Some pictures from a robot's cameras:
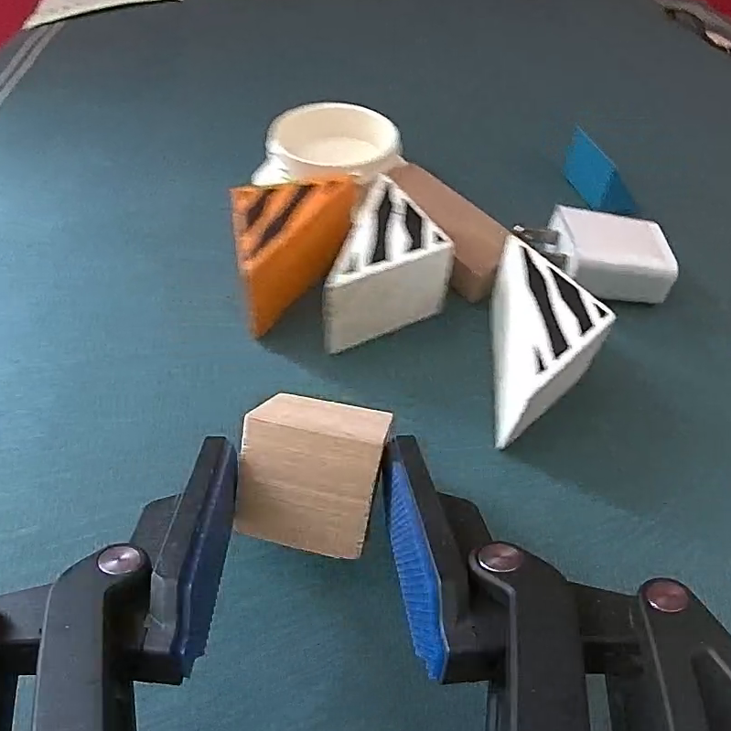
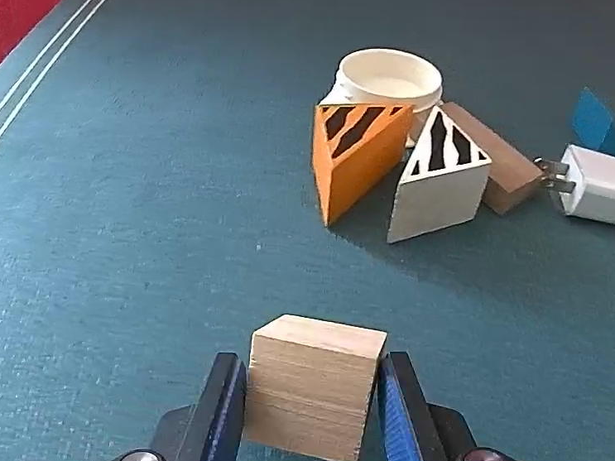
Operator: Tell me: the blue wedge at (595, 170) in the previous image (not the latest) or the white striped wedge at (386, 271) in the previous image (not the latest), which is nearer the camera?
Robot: The white striped wedge is in front.
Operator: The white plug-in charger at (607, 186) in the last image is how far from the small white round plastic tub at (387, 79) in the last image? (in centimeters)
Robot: approx 11.6 cm
